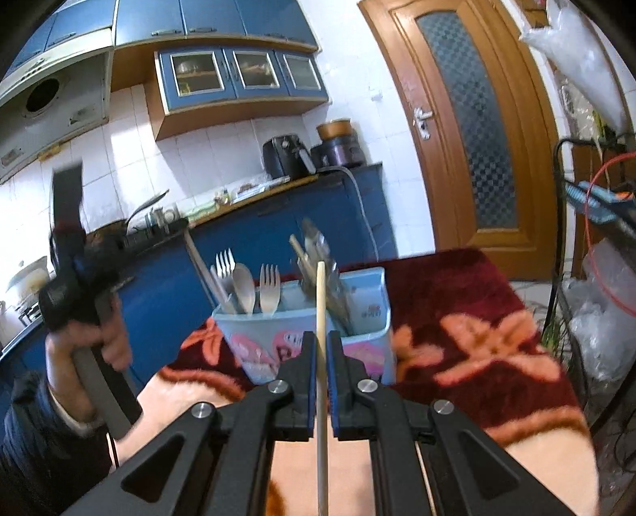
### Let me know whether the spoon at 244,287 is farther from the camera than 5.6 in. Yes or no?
yes

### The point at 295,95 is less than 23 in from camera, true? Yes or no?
no

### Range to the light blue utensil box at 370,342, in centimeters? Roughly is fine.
~21 cm

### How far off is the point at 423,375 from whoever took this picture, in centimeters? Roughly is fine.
~24 cm

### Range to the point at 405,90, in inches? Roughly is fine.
~42 in

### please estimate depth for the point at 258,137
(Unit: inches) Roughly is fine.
~57 in

